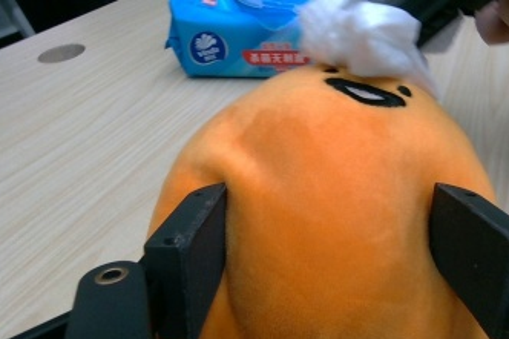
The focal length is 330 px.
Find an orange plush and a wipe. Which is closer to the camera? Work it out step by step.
Orange plush: pixel (330, 149), depth ≈ 8.4 cm
Wipe: pixel (361, 34), depth ≈ 10.6 cm
Depths: 8.4 < 10.6
Answer: orange plush
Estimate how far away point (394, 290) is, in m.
0.08
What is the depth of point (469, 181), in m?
0.10
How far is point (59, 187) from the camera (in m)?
0.22
